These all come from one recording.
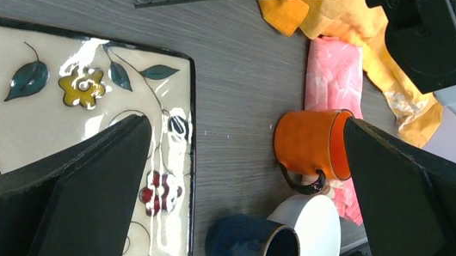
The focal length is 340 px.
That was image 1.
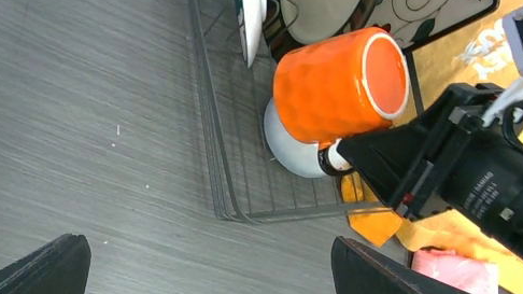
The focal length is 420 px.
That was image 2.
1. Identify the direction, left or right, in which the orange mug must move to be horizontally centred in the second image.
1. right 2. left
2
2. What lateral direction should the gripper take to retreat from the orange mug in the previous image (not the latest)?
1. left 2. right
1
